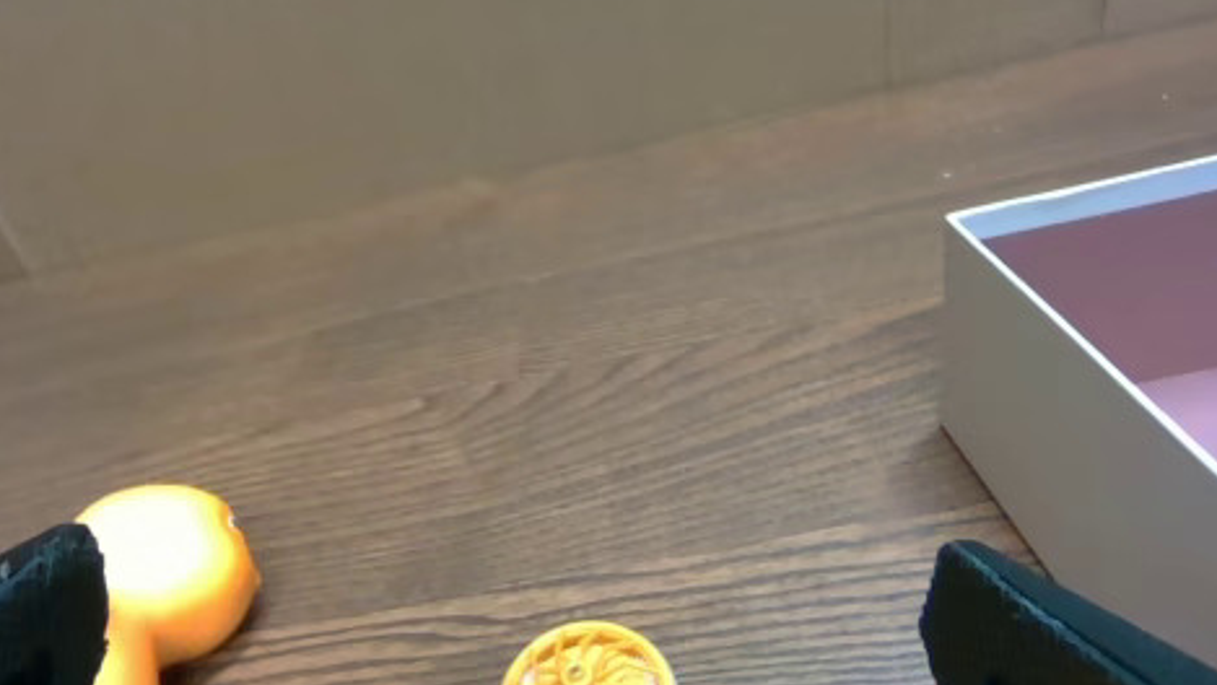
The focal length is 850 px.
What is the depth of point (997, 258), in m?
0.28
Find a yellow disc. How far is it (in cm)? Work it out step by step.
Pixel: (590, 678)
Edge pixels: (504, 677), (673, 677)
Size in the image = 673 - 504 = 169 px
True size ≈ 4.8 cm
Distance from the camera = focal length × true size / size in the image = 850 × 4.8 / 169 = 24.1 cm
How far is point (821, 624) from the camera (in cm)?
26.1
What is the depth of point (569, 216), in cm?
53.1
